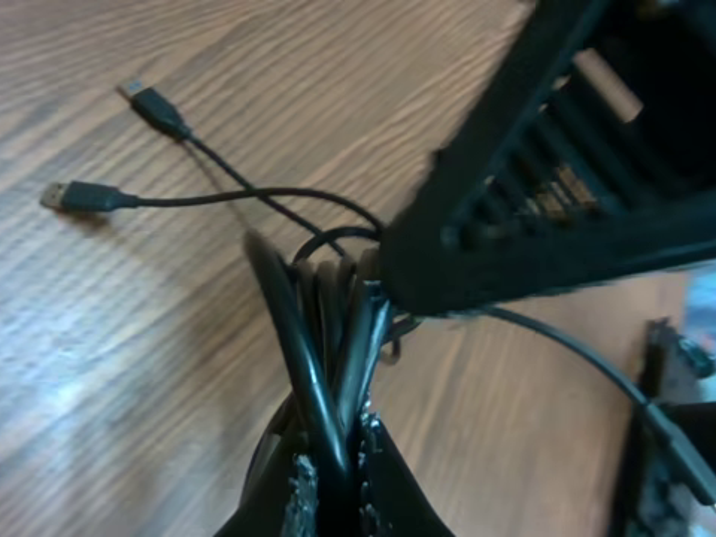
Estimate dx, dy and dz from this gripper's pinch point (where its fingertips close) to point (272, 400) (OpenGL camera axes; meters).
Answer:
(-0.045, -0.041, -0.177)

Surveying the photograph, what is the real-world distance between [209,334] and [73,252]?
0.08m

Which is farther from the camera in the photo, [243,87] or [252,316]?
[243,87]

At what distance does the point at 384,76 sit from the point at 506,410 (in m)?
0.30

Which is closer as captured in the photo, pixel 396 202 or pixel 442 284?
pixel 442 284

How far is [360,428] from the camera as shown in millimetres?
85

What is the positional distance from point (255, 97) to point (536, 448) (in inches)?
13.39

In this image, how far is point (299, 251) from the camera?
0.32 metres

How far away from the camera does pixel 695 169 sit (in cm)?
8.4

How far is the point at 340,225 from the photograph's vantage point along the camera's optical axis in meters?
0.34

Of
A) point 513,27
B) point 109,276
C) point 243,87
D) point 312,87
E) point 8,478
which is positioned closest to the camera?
point 8,478

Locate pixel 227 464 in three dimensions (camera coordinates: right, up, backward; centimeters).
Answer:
(-6.7, -10.1, -24.7)

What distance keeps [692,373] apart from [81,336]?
0.59 meters

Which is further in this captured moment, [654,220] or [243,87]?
[243,87]

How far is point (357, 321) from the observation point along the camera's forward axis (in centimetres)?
10.0

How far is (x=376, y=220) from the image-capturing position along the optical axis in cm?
36.5

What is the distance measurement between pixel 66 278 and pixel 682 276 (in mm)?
724

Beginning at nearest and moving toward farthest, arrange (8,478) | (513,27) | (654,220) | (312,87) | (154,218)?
(654,220) → (8,478) → (154,218) → (312,87) → (513,27)

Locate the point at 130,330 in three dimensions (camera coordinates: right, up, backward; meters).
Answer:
(-0.115, -0.031, -0.241)

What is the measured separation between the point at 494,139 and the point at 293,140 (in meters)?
0.28

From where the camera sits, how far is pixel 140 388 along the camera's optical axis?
235mm

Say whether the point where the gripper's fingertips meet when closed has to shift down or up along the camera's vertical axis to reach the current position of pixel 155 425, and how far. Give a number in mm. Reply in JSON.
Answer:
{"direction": "down", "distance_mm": 43}

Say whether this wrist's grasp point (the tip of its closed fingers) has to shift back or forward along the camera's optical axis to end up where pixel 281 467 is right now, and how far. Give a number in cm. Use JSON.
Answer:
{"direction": "back", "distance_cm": 2.5}

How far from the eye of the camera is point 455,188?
3.53 inches

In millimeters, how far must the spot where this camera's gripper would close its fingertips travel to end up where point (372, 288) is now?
31

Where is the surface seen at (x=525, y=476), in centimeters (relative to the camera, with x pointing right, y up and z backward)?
(12.6, -15.7, -36.7)

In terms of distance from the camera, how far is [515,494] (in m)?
0.35
